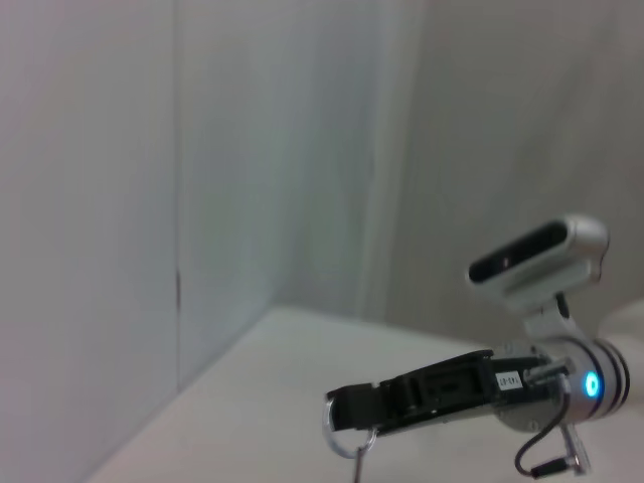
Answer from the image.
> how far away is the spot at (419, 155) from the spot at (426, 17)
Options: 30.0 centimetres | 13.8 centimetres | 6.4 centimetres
30.0 centimetres
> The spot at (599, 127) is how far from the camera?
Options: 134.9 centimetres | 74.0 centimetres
134.9 centimetres
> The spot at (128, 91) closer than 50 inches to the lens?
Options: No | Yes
Yes
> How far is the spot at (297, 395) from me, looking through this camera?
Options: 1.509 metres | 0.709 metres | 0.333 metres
0.709 metres
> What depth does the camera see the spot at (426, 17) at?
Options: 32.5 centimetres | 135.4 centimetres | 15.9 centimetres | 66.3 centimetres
135.4 centimetres
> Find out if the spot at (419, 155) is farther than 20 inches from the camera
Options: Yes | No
Yes
